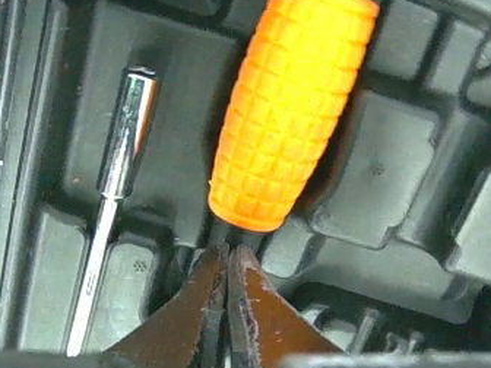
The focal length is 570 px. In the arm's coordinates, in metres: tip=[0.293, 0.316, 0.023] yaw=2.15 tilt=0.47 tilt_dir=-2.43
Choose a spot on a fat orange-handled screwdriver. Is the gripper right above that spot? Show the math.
Fat orange-handled screwdriver: at (300, 69)
Spot straight below the gripper: (229, 257)
Offset right in the picture: about 0.017 m
Offset up in the picture: about 0.051 m
Picture right, in the arm's axes = (cos(yaw), sin(yaw)) = (cos(2.15), sin(2.15)) = (-0.547, 0.837)
Picture up, in the arm's axes = (-sin(yaw), cos(yaw)) = (-0.837, -0.547)
Move = offset right * picture right + offset up * picture up = 0.017 * (-0.547, 0.837) + 0.051 * (-0.837, -0.547) = (-0.052, -0.014) m
Target = tip + move = (0.293, 0.316) + (-0.052, -0.014) = (0.241, 0.302) m
Distance to move = sqrt((-0.052)^2 + (-0.014)^2) = 0.054 m
Lined up (within 0.02 m)? 0.054 >= 0.02, so no
